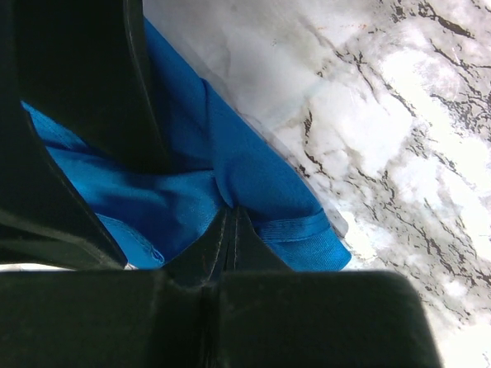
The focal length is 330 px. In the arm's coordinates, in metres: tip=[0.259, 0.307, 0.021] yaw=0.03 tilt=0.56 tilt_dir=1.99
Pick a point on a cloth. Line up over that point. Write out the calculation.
Cloth: pixel (155, 215)
Spot straight below the gripper: (237, 206)
Gap right in the image ≈ -0.038 m
Gap up in the image ≈ -0.003 m
Image right, in the arm's axes = (cos(yaw), sin(yaw)) = (cos(0.03), sin(0.03)) = (1.000, 0.030)
Image up, in the arm's axes = (-sin(yaw), cos(yaw)) = (-0.030, 1.000)
Move = gap right * image right + gap up * image up = -0.038 * (1.000, 0.030) + (-0.003) * (-0.030, 1.000) = (-0.038, -0.004) m
Target = tip + move = (0.259, 0.307) + (-0.038, -0.004) = (0.221, 0.303) m
Length of the move = sqrt((-0.038)^2 + (-0.004)^2) = 0.038 m
Lined up before moving (within 0.02 m)? 0.038 >= 0.02, so no
